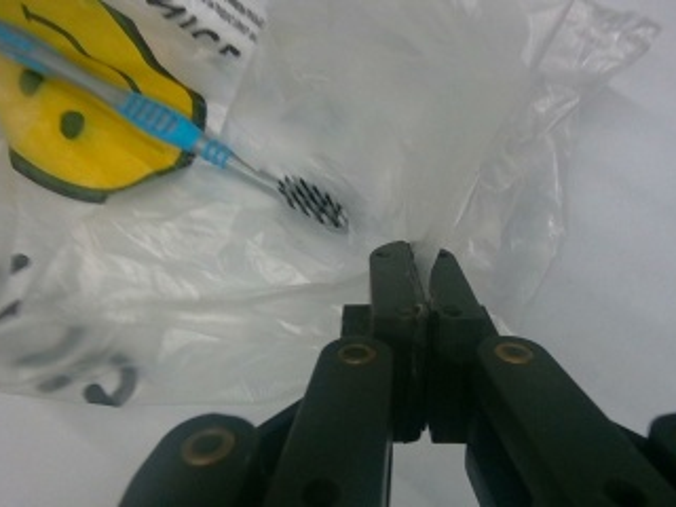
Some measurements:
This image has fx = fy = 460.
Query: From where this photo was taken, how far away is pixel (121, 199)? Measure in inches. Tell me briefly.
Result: The camera sees pixel (121, 199) at a depth of 7.2 inches.
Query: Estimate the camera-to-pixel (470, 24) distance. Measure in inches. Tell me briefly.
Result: From the viewpoint of this photo, pixel (470, 24) is 6.8 inches away.
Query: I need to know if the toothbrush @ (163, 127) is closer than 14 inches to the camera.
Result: yes
